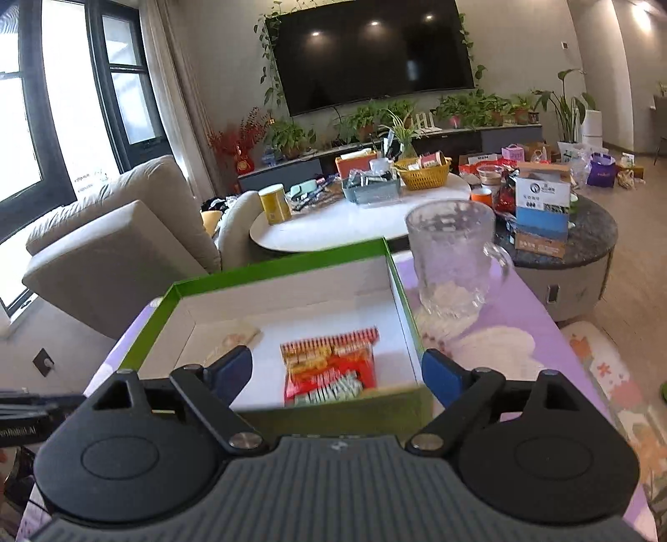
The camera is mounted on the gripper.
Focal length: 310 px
Query: Please report the distance between the lens and point column 268, row 312. Answer in cm. Round it. Number only.
Result: 38
Query: Between point column 545, row 167 and point column 365, row 117, how much farther out is the latter, in cm? Round it. Number only.
Result: 161
Query: checking depth order, point column 429, row 168 or point column 166, row 76 nearer the camera?
Result: point column 429, row 168
Query: Checking: how far is point column 215, row 166 from my camera right now, in cm? Round it. Number only.
Result: 229
Query: Can you tell how far point column 159, row 349 is from the camera, in cm? Round it. Number only.
Result: 30
